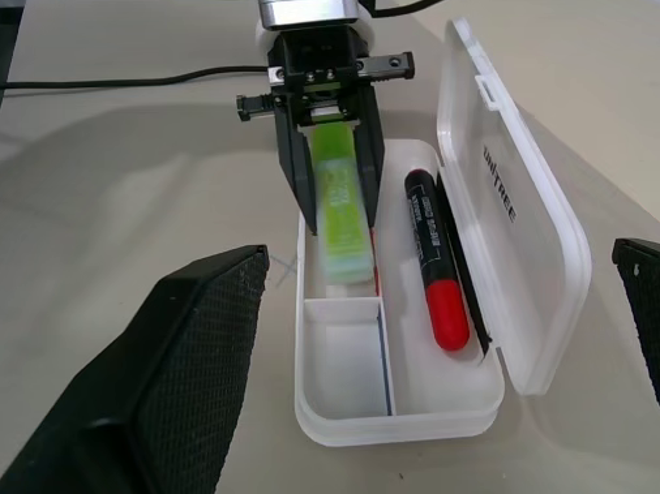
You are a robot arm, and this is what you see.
Prompt: 3 cm: is the red marker seen at <433, 256> wider than that?
Response: No

Prompt: Quick one: depth of the open case seen at <515, 237> in centimetres?
Response: Approximately 20.7 cm

Prompt: Identify the one closer to the camera: the pencil case seen at <395, 394> or the red marker seen at <433, 256>.
Response: The pencil case

